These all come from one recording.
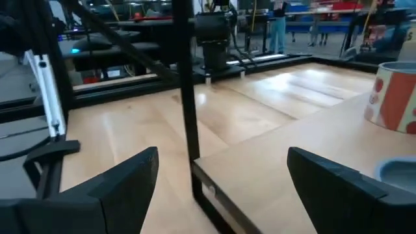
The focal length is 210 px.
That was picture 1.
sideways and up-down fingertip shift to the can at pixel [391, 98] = 165mm to the right, 5mm up
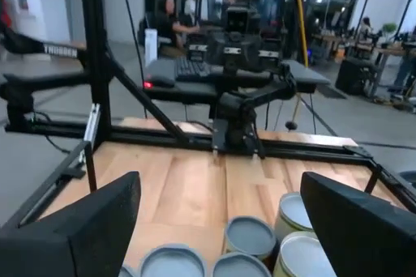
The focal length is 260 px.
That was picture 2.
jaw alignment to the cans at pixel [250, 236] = 53mm to the right, 176mm down
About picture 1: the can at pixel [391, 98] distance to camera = 198mm
